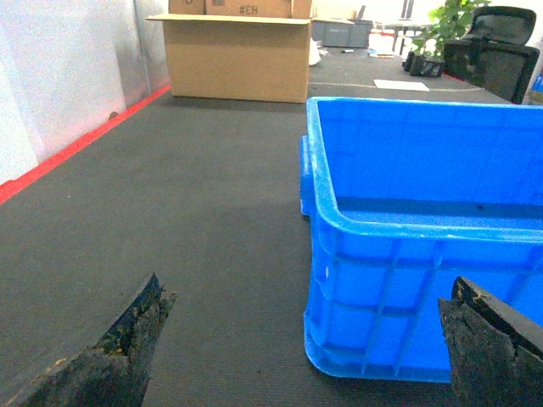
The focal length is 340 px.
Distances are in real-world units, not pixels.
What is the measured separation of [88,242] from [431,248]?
441 millimetres

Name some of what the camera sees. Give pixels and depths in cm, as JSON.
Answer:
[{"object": "white wall", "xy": [59, 76], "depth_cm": 75.7}]

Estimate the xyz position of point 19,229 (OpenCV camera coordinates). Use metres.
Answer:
(-0.379, 0.026, 0.493)

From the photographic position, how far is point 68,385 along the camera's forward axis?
0.066 m

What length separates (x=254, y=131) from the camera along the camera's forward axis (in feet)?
2.864

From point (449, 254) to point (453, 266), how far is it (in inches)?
0.47

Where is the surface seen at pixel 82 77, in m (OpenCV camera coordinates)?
(-0.482, -0.329, 0.832)

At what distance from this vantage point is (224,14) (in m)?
1.026

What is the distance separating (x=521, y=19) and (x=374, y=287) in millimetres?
1797

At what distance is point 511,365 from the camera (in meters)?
0.077

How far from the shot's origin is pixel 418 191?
0.546 meters

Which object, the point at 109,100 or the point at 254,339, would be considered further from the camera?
the point at 109,100

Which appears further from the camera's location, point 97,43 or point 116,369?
point 97,43

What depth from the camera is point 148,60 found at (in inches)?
46.14

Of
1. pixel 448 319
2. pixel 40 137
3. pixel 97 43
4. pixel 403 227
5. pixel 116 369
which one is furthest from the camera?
pixel 97 43

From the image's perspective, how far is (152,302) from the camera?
92 millimetres

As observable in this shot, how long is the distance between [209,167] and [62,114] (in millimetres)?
384

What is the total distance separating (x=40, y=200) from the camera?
567 mm
